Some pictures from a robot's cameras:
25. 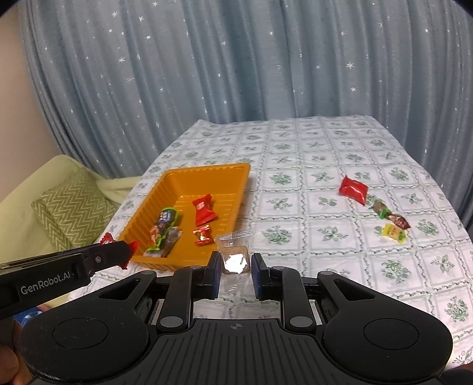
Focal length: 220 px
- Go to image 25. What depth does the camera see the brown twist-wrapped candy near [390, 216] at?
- The brown twist-wrapped candy near [390, 216] sits about 34.2 cm away.
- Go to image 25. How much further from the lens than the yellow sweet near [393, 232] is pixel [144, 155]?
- That's about 85.5 cm.
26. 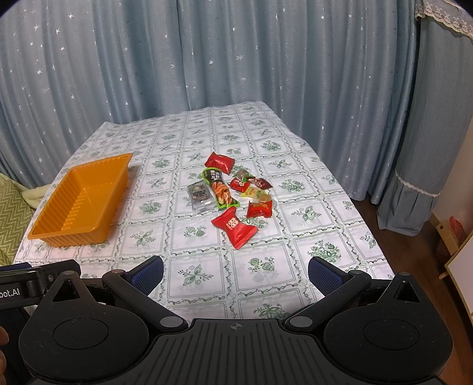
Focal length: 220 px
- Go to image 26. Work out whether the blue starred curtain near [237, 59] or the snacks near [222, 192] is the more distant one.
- My answer is the blue starred curtain.
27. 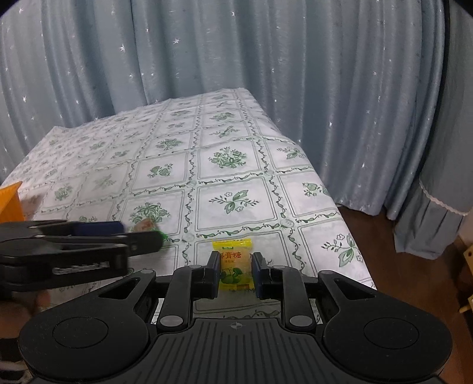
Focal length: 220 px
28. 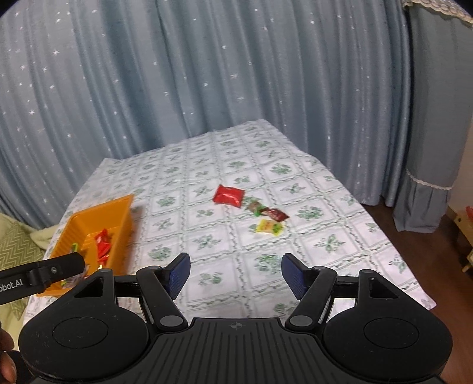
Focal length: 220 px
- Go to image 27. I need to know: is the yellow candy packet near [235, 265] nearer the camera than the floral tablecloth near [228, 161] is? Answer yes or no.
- Yes.
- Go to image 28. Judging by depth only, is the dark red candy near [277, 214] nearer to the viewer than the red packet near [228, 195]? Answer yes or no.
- Yes.
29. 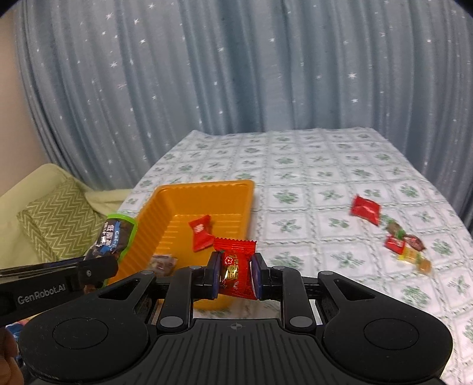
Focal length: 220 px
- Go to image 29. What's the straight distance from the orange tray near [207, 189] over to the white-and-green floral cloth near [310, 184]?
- That's roughly 24.0 cm.
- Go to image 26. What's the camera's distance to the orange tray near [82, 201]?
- 48.7 cm or so.
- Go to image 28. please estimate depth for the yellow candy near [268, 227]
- Maybe 40.0 cm.
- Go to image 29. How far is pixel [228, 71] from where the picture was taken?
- Pixel [228, 71] sits about 77.4 cm away.
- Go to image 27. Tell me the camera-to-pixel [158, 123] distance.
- I'd estimate 47.2 cm.
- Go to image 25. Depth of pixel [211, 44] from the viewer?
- Roughly 73.4 cm.
